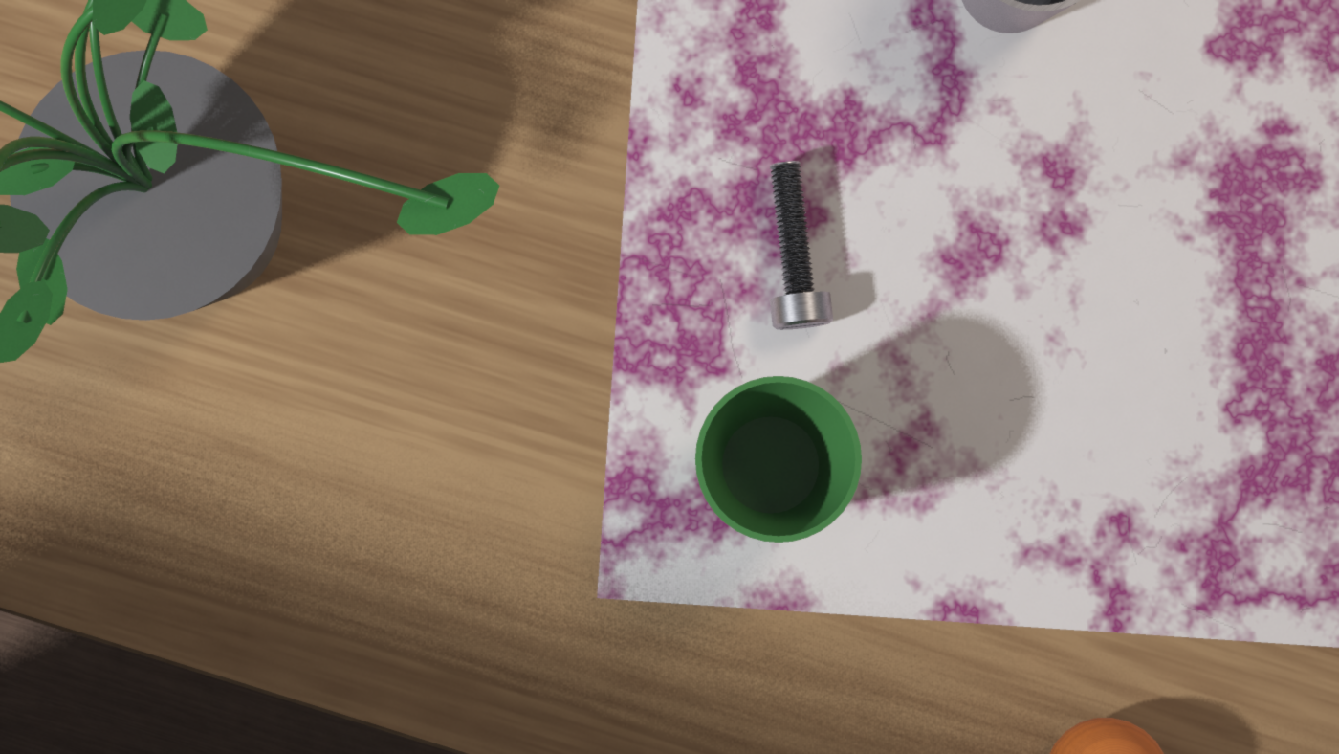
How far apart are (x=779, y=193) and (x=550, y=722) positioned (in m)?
0.287

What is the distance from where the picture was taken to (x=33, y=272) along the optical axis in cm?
92.1

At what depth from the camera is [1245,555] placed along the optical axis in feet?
3.750

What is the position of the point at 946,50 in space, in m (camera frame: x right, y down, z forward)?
(0.141, -0.166, 1.161)

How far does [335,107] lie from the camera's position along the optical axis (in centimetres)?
115.9

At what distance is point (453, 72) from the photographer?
1161 millimetres

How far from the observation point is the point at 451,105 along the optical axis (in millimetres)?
1159

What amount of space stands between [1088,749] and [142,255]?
0.499 metres

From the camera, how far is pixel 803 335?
3.775ft

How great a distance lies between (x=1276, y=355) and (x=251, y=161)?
515 millimetres

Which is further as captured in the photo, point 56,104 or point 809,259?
point 809,259

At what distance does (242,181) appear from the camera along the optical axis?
1.044 m

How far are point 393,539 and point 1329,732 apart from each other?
476 mm

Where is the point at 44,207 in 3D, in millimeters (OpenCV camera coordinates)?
(-285, -77, 1043)

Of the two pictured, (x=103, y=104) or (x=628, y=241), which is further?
(x=628, y=241)

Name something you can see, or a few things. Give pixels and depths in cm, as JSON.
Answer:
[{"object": "cup", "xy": [778, 458], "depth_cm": 114.2}]

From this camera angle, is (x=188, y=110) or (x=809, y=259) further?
(x=809, y=259)

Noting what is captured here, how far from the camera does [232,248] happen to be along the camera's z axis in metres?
1.041
